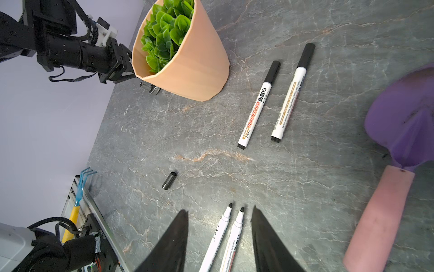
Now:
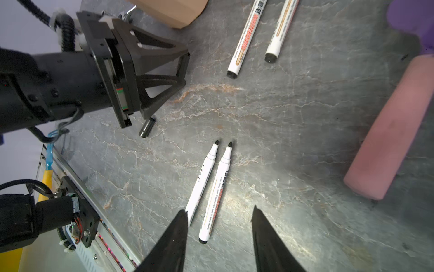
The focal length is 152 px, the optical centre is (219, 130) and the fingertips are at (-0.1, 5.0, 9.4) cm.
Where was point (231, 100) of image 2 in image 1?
[243, 167]
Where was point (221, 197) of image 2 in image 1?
[234, 259]
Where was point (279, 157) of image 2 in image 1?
[285, 227]
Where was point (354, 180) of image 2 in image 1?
[351, 265]
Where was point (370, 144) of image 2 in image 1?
[360, 233]
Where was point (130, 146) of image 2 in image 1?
[153, 194]
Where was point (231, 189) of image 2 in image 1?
[243, 251]
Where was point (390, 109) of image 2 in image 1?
[373, 206]
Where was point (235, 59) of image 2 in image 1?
[242, 134]
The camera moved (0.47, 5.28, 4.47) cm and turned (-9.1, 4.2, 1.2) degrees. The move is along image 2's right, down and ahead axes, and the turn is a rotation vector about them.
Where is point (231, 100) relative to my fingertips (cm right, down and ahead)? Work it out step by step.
In image 1: (243, 167)
Lens distortion: small, but non-square pixels can throw off triangulation
Depth ≈ 20.2 cm
Right of the camera ≈ 1.6 cm
Down from the camera ≈ -3.8 cm
From the fingertips = (right, down, depth) - fingertips = (1.6, -3.8, 20.2) - (-0.1, 5.0, 9.4) = (1.7, -8.8, 10.8) cm
Would the fingertips close on that exact spot? no
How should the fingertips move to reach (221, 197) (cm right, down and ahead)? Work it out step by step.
In image 1: (234, 259)
Lens distortion: small, but non-square pixels can throw off triangulation
Depth ≈ 19.8 cm
Right of the camera ≈ 0.3 cm
Down from the camera ≈ 8.1 cm
From the fingertips = (right, down, depth) - fingertips = (0.3, 8.1, 19.8) - (-0.1, 5.0, 9.4) = (0.4, 3.1, 10.4) cm
Would the fingertips close on that exact spot? no
